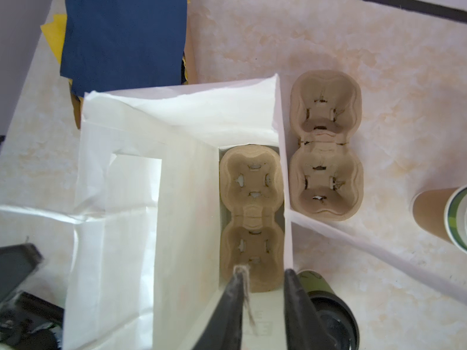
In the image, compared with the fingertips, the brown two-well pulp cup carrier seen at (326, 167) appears higher.
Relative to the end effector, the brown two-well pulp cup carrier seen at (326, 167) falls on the right.
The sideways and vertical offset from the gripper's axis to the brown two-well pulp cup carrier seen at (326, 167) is 0.11 m right and 0.06 m down.
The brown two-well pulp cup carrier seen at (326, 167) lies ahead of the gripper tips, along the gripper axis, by 0.23 m.
